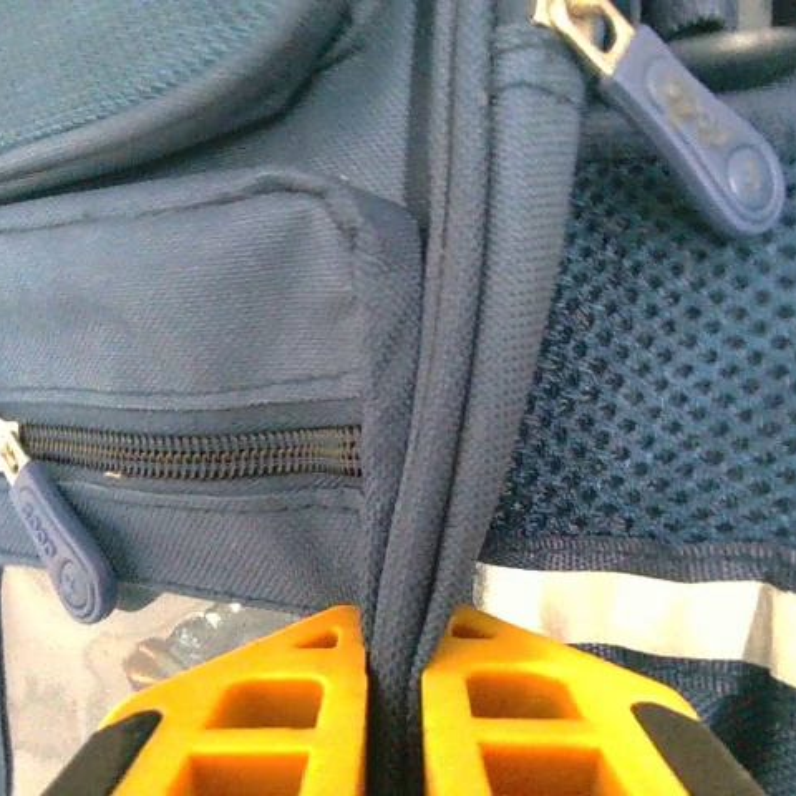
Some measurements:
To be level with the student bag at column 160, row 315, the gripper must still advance 3.3 cm.
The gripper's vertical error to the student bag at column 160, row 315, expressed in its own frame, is 3.6 cm up.
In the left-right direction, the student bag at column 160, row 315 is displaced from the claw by 3.9 cm left.
